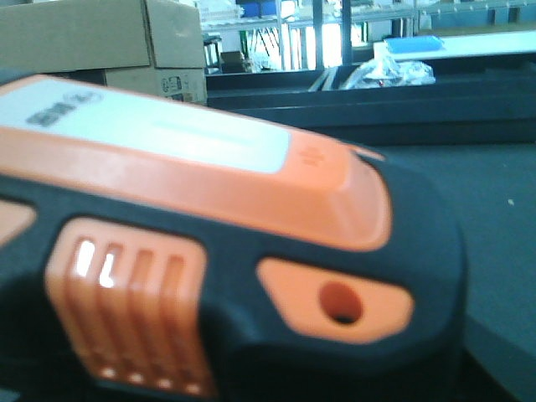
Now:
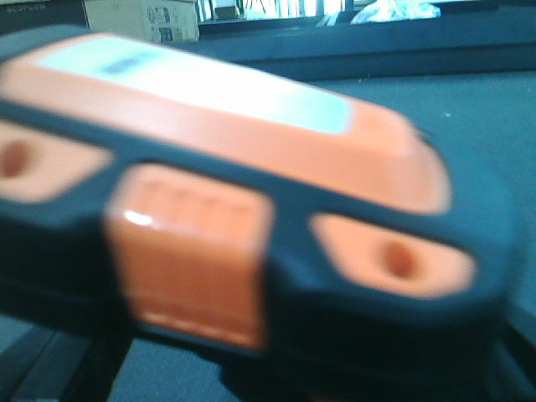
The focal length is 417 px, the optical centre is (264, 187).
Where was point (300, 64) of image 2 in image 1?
hidden
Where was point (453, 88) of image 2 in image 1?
[437, 160]
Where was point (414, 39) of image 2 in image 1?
[402, 115]
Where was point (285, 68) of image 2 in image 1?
hidden
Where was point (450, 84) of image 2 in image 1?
[434, 155]
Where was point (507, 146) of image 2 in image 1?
[480, 225]
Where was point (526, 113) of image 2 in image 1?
[500, 190]
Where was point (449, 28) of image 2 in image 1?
[432, 106]
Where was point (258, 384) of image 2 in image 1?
out of view
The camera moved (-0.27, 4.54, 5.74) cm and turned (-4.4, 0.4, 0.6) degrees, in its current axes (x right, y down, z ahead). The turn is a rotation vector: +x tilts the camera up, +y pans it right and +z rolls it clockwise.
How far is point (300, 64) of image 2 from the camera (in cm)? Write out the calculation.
In image 1: hidden, so can't triangulate
Estimated depth ~ 69.3 cm
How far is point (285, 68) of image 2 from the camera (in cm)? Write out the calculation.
In image 1: hidden, so can't triangulate
Estimated depth ~ 70.3 cm
